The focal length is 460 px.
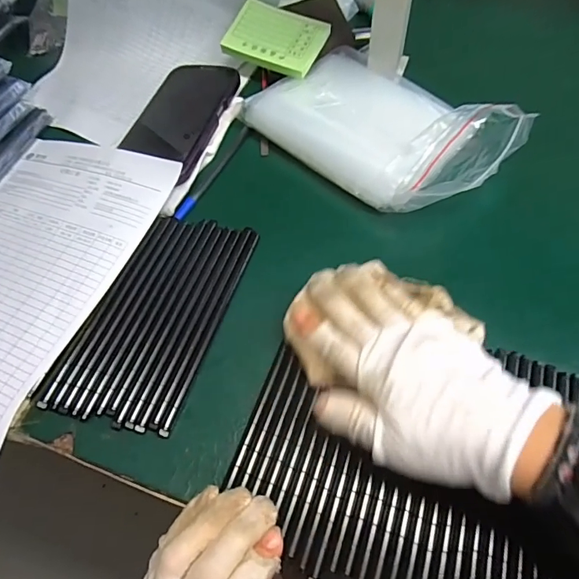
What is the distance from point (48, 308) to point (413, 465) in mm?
285

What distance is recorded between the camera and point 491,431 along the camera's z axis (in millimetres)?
219

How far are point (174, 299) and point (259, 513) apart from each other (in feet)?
0.551

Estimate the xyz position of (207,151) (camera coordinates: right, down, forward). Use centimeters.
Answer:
(-7.8, -13.2, 43.4)

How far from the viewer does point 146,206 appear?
0.389 meters

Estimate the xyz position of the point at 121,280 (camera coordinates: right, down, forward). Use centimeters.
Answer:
(-13.3, -0.7, 35.8)

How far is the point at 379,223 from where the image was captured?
15.79 inches

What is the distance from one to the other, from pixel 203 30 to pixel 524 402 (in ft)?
1.685

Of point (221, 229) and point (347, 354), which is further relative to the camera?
point (221, 229)

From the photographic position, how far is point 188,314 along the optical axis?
34.4 cm

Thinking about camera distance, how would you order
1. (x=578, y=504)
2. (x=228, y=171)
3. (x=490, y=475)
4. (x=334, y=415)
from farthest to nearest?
1. (x=228, y=171)
2. (x=334, y=415)
3. (x=490, y=475)
4. (x=578, y=504)

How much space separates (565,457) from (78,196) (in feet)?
1.326

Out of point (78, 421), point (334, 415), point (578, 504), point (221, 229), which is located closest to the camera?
point (578, 504)

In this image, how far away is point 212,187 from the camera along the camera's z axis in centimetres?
41.5

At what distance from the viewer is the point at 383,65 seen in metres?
0.466

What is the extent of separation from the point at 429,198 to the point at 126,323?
264mm

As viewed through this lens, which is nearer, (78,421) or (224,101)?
(78,421)

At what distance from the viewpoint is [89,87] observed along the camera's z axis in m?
0.519

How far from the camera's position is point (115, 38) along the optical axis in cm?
54.1

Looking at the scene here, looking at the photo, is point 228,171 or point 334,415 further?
point 228,171

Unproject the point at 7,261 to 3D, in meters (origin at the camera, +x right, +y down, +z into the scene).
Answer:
(-0.240, -0.024, 0.386)

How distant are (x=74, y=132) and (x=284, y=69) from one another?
0.232 meters

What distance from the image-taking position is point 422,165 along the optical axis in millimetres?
356
